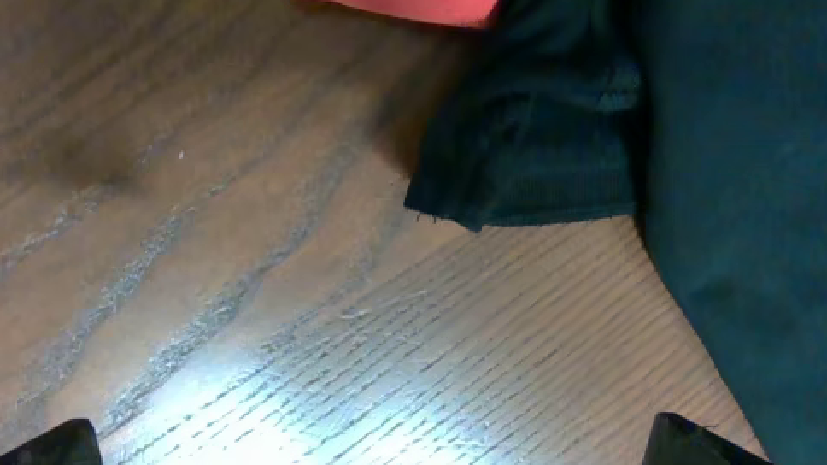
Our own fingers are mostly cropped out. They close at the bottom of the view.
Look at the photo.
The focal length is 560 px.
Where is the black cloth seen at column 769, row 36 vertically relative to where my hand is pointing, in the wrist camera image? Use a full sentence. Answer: Measured in the wrist cam image, the black cloth seen at column 769, row 36's vertical distance from the end effector's aim line is 6.4 cm up.
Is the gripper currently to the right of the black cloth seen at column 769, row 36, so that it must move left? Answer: No
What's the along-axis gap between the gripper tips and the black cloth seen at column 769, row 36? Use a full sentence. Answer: Along the tool axis, the black cloth seen at column 769, row 36 sits beyond the tool tip by 8.4 cm.
